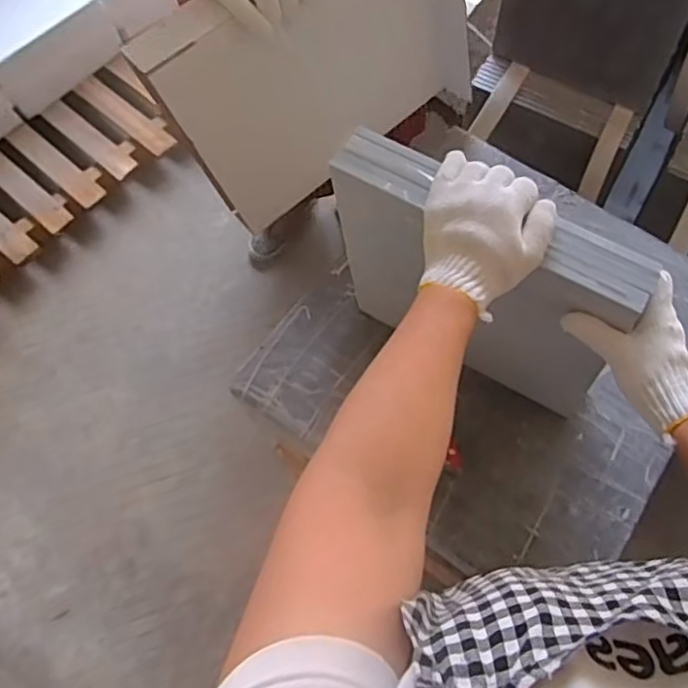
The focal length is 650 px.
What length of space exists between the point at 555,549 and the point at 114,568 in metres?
0.98

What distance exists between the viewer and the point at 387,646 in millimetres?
288

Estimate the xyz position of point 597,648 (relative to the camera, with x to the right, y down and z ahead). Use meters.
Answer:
(0.107, 0.125, 0.267)

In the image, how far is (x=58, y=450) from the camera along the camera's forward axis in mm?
1520

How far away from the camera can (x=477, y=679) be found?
250 mm

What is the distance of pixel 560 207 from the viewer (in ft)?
2.87

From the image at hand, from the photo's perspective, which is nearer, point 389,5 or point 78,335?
point 389,5

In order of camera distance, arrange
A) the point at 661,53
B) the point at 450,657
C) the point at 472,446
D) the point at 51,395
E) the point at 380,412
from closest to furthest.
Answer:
1. the point at 450,657
2. the point at 380,412
3. the point at 472,446
4. the point at 661,53
5. the point at 51,395

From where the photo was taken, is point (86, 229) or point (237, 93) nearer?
point (237, 93)

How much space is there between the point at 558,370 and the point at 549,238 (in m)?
0.31

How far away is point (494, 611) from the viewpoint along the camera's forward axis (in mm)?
286

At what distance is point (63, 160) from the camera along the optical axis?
172.0cm

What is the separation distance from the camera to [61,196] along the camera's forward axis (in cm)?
167.8

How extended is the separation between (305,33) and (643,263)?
1.754 ft

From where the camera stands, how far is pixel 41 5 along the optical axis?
1.70 meters

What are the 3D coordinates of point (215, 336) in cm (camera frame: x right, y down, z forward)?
(-27.5, -2.5, 155.2)

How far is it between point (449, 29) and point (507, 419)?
507 millimetres

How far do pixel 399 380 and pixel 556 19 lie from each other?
2.855 ft

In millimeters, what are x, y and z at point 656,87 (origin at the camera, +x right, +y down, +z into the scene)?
(548, -450, 1022)

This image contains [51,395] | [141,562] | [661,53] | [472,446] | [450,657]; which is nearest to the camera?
[450,657]

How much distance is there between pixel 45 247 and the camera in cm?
166.4

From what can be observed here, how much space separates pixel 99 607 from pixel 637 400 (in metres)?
1.21

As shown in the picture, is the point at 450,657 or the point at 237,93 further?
the point at 237,93
